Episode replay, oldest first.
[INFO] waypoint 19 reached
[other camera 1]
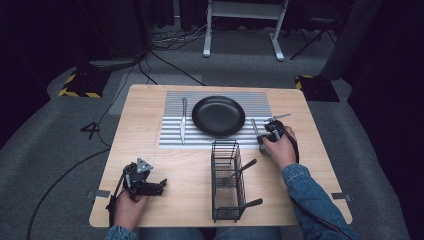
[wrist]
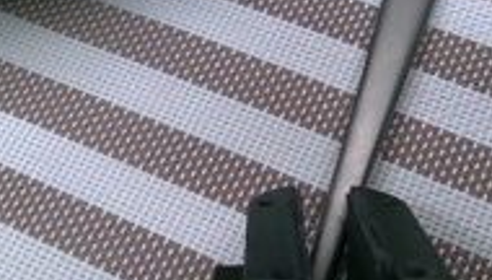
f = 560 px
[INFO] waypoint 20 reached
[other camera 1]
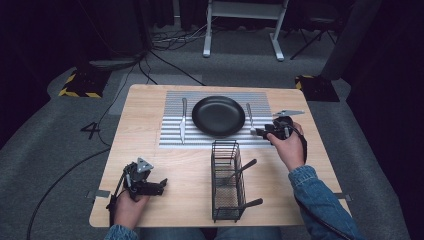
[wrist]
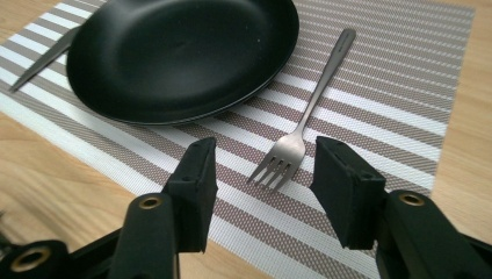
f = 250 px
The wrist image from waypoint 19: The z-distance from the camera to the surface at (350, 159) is 10.9 cm.
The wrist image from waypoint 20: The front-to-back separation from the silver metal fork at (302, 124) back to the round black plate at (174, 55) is 4.7 cm.
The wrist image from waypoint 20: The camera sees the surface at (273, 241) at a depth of 15.5 cm.
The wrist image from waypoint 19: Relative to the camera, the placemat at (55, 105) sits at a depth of 13.0 cm.
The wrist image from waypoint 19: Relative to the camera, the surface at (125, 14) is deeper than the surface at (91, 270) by 2.2 cm.
